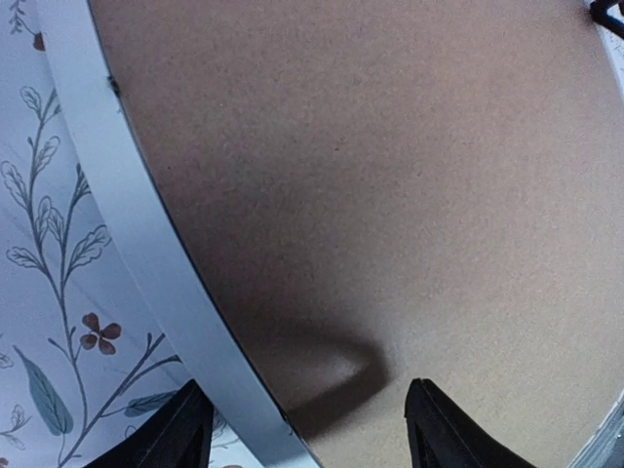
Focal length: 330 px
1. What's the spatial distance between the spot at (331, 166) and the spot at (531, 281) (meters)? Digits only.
0.107
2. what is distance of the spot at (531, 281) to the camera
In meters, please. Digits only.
0.127
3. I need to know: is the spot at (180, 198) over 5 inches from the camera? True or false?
False
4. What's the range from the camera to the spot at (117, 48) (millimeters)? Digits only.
83
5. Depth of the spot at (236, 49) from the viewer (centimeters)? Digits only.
9.3
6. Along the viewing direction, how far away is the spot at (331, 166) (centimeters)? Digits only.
10.3
